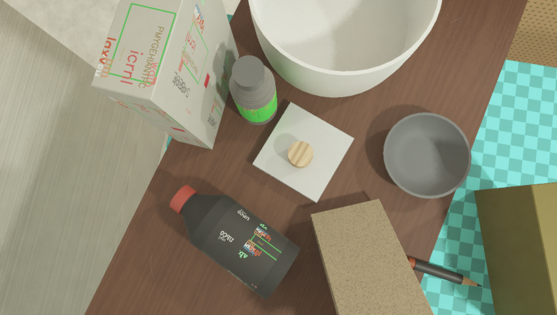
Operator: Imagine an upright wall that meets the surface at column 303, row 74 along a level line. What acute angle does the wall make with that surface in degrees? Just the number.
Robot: 1
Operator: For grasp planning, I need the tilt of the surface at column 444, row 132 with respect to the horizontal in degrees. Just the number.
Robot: 47
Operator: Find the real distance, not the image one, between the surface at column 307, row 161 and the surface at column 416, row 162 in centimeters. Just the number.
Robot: 13.2
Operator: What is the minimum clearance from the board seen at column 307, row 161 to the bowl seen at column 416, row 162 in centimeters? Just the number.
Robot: 3.5
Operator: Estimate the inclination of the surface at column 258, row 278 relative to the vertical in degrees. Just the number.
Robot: 63
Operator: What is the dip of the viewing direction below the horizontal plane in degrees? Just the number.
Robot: 81
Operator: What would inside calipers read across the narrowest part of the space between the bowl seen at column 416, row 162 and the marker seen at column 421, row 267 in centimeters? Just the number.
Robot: 6.9
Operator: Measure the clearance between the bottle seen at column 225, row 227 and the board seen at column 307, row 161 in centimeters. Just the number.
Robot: 4.7
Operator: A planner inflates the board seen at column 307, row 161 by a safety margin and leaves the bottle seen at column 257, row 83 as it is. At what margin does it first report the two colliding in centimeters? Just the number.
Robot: 0.9
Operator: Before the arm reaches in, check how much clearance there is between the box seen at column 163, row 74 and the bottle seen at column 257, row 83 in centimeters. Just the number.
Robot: 1.7
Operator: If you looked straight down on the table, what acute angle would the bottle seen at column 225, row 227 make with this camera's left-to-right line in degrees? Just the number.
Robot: 36
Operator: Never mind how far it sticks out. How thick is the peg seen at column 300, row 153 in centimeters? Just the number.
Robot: 2.8
